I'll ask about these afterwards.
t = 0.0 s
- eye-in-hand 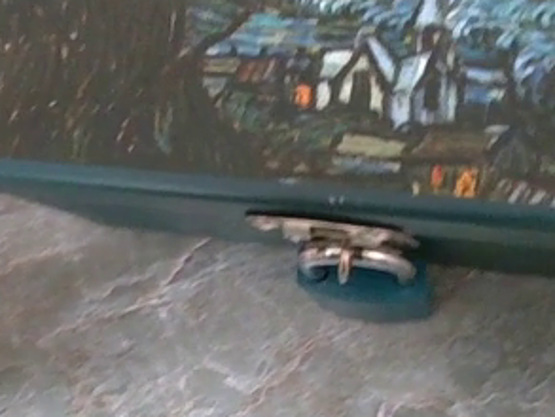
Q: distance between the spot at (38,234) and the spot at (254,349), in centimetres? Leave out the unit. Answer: 6.7
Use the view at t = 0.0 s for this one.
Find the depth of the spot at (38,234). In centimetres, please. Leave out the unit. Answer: 19.3
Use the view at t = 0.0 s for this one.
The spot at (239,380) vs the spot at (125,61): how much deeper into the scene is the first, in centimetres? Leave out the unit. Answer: 6.3
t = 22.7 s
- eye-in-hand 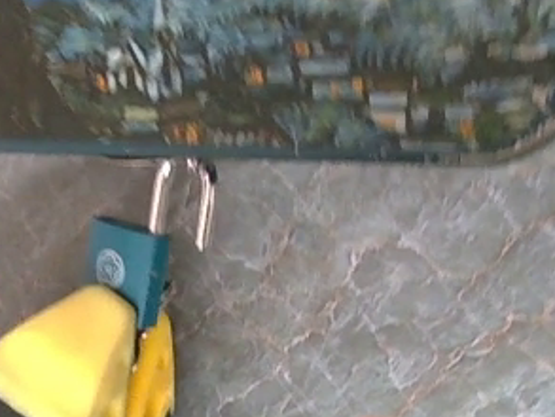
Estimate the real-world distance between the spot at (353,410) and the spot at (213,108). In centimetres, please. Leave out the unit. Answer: 11.6
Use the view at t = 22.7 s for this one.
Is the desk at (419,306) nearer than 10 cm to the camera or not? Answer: no
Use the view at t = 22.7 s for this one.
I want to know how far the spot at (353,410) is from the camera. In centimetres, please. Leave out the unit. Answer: 21.6
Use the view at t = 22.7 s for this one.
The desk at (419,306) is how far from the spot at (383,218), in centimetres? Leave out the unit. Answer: 2.5
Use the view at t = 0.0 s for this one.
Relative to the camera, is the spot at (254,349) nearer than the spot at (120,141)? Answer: no
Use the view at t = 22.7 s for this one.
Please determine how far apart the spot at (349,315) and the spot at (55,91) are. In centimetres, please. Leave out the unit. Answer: 10.5
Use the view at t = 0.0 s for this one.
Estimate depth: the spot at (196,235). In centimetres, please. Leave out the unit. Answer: 18.0
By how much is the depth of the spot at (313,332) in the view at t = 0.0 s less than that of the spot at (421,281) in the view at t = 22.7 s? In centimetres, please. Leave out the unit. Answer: 3.2
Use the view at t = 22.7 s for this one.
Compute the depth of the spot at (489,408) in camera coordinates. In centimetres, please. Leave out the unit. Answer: 19.6
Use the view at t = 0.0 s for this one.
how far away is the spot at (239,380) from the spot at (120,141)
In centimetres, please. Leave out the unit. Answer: 8.3
